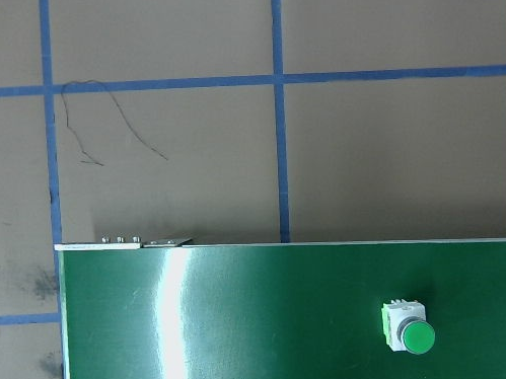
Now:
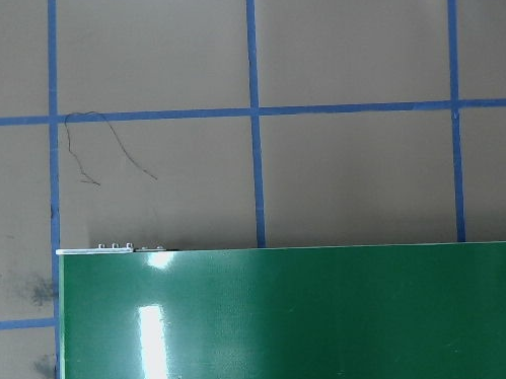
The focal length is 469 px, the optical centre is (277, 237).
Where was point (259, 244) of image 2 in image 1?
[281, 235]
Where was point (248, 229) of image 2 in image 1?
[271, 217]
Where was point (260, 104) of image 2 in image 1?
[284, 70]
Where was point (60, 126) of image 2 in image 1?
[56, 97]
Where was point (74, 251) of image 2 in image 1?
[75, 247]
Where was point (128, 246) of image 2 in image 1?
[134, 241]
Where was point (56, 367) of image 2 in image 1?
[62, 366]
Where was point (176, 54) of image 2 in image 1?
[187, 10]
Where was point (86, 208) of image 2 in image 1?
[89, 192]
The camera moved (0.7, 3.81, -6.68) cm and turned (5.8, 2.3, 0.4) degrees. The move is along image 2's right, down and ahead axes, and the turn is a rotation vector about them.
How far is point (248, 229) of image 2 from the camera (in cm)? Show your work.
In image 1: (271, 217)
Lens distortion: small
Corrected for the turn = (271, 217) rotated by (-5.8, -2.3, -0.4) degrees = (252, 265)
Shift in y = 265 - 229 = 36 px
Pixels from centre = 265 - 237 = 28 px
Depth = (focal length × move down - pixels from centre × move ahead) / shift = (469 × 3.81 - 28 × (-6.68)) / 36 = (1786.89 - (-187.04)) / 36 = 1973.93 / 36 = 54.8 cm
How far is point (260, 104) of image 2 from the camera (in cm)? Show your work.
In image 1: (284, 70)
Lens distortion: small
Corrected for the turn = (284, 70) rotated by (-5.8, -2.3, -0.4) degrees = (264, 122)
Shift in y = 122 - 104 = 18 px
Pixels from centre = 122 - 237 = -115 px
Depth = (focal length × move down - pixels from centre × move ahead) / shift = (469 × 3.81 - (-115) × (-6.68)) / 18 = (1786.89 - 768.2) / 18 = 1018.69 / 18 = 56.6 cm
